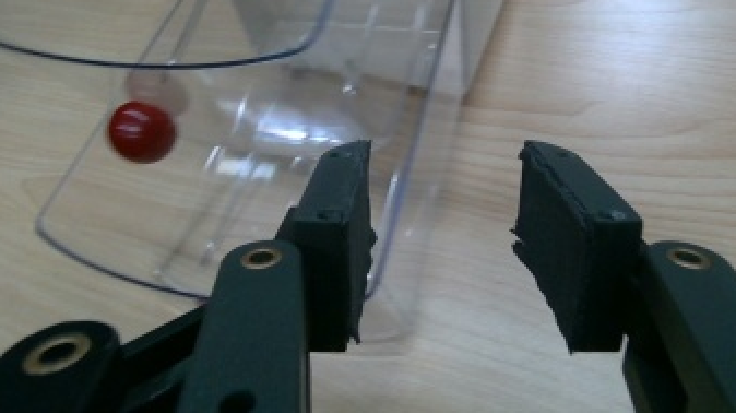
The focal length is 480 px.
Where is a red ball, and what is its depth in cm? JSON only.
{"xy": [140, 130], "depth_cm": 12.5}
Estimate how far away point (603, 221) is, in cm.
7.0
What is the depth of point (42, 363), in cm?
5.3
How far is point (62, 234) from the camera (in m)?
0.23
